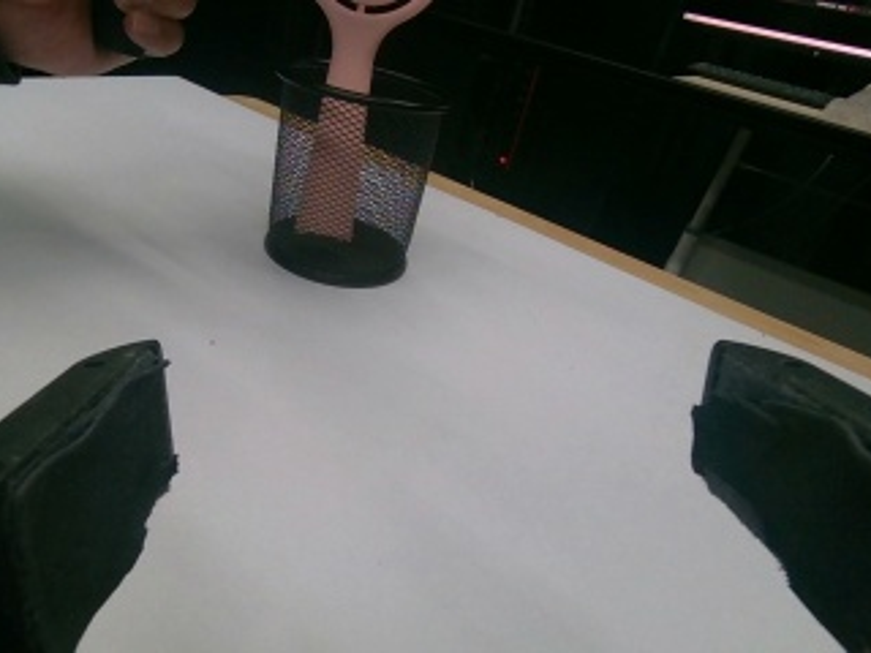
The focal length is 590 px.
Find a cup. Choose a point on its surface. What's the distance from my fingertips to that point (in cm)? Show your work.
Where the fingertips would meet: at (429, 361), depth ≈ 11.2 cm
Cup: at (357, 140), depth ≈ 27.8 cm
Forward = object depth - fingertip depth = 27.8 - 11.2 = 16.6 cm
Right of the fingertips ≈ -2.0 cm
Down from the fingertips ≈ -9.4 cm
Straight-line distance = sqrt(forward^2 + right^2 + down^2) = sqrt(16.6^2 + (-2.0)^2 + (-9.4)^2) = 19.2 cm
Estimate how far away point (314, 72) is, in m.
0.315
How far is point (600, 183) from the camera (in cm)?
172.3
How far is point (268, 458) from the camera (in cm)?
20.2
